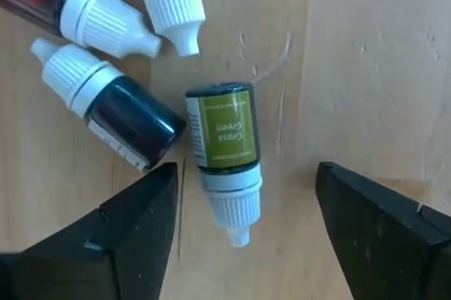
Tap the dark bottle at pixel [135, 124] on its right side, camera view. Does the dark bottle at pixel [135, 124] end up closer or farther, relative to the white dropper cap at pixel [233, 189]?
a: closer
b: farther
b
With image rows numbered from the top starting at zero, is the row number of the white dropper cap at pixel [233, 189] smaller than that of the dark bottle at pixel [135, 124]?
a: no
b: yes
a
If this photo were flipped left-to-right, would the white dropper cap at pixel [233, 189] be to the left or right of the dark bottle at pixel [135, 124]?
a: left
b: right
a
